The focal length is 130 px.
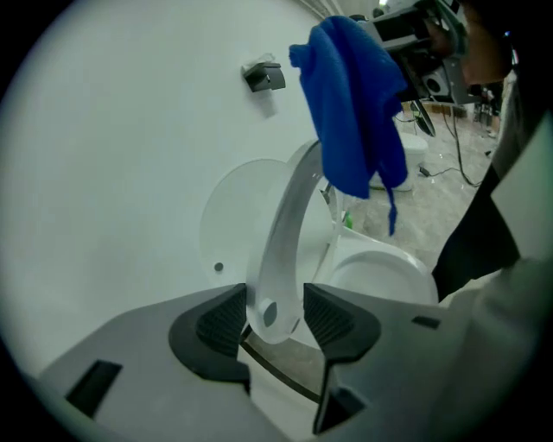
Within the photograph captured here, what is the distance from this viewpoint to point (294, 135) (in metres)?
0.676

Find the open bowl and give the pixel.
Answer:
[380,269]

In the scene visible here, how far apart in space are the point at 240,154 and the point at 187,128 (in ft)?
0.689

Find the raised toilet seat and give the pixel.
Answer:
(289, 232)

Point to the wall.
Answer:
(130, 155)

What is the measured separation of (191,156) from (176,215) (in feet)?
0.612

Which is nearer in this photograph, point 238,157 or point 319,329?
point 319,329

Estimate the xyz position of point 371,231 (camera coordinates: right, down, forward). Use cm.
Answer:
(62.4, 7.4, 74.8)

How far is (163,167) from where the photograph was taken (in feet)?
0.941

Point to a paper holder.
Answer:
(264, 76)

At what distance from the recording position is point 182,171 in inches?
12.96

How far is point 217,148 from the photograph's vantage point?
393mm

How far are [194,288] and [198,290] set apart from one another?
0.055ft

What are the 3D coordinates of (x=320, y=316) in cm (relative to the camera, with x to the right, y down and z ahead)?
(2.8, 6.1, 7.0)

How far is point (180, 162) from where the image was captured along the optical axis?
1.044 ft

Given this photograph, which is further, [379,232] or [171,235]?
[379,232]

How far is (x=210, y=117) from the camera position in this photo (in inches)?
13.74

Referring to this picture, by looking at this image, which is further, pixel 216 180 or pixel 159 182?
pixel 216 180

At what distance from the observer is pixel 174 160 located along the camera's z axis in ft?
0.996

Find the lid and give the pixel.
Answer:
(231, 216)

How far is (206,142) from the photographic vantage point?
0.361 m

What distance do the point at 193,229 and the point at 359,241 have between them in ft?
1.824
